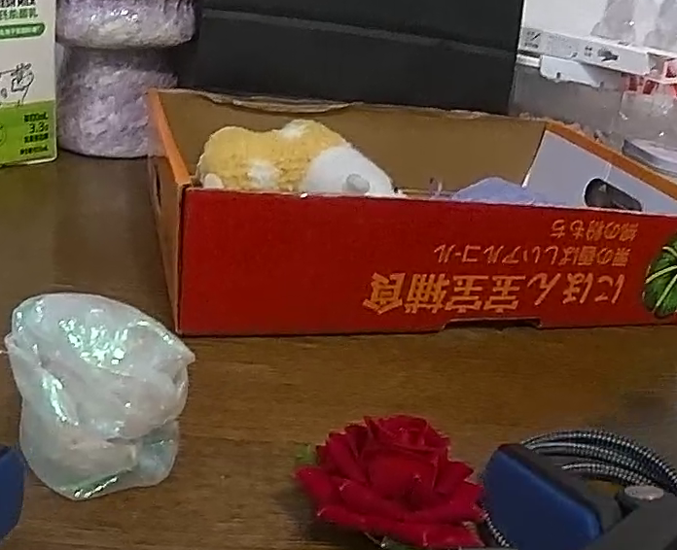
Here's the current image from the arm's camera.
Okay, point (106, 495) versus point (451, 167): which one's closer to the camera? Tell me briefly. Point (106, 495), by the look of it.
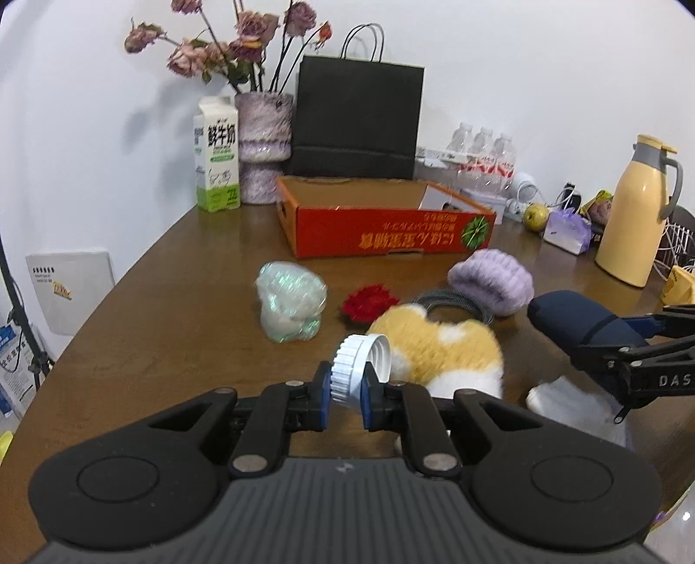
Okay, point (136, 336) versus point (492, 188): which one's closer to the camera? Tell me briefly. Point (136, 336), by the look of it.
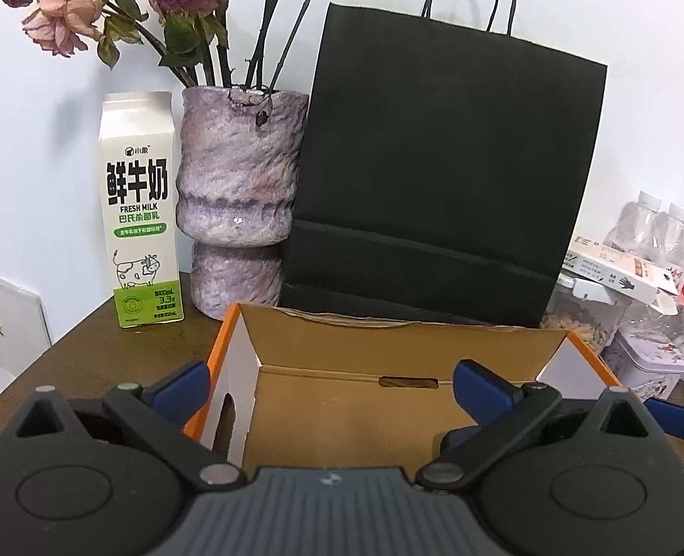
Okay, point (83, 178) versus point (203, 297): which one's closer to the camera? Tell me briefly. Point (203, 297), by the look of it.
